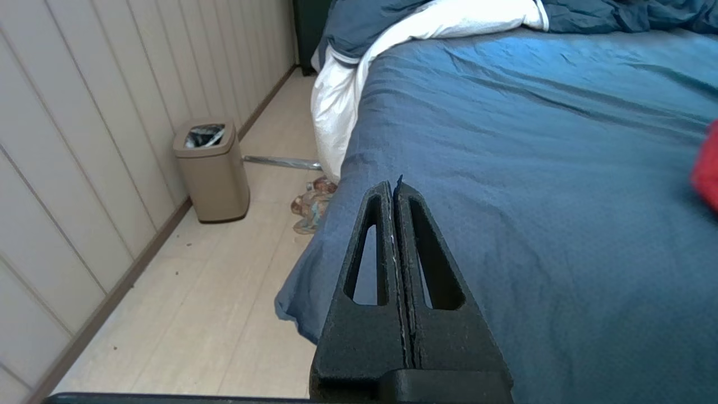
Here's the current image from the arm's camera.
Estimate the actual length of the bin. Report lengths in inches. Tell me briefly.
Around 11.8 in, longest side.

The red fabric or the bin, farther from camera? Tell me briefly.
The bin is farther.

Confirm or deny: the bin is wider than 10 in.
no

